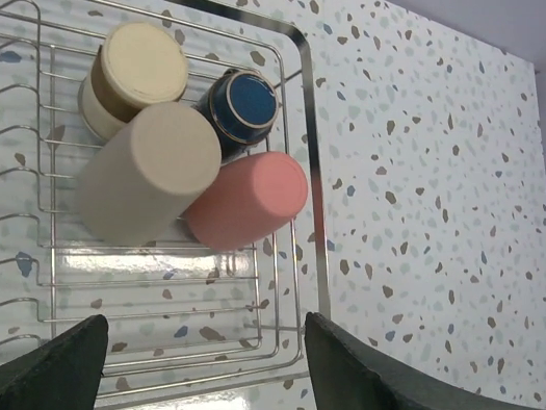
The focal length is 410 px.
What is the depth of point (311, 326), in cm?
13.5
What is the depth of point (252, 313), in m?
0.435
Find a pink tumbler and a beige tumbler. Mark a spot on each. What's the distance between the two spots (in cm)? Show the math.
Pink tumbler: at (249, 198), depth ≈ 30.1 cm
Beige tumbler: at (151, 172), depth ≈ 23.7 cm
Difference across the image ≈ 6.1 cm
Depth difference = 30.1 - 23.7 = 6.4 cm
Distance = sqrt(difference across the image^2 + depth difference^2) = sqrt(6.1^2 + 6.4^2) = 8.8 cm
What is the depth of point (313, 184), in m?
0.357
